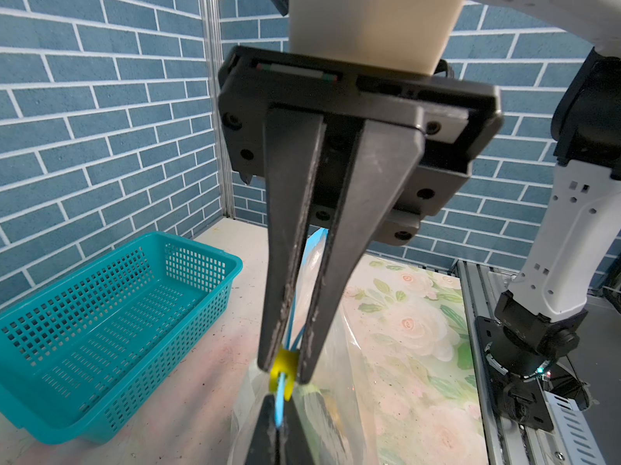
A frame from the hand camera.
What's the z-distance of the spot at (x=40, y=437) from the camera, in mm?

214 millimeters

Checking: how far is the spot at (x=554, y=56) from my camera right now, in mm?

564 millimeters

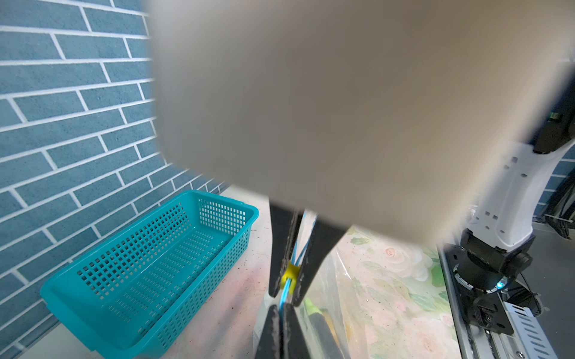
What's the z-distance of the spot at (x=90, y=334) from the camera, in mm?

290 millimeters

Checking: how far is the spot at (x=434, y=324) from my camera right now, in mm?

375 millimeters

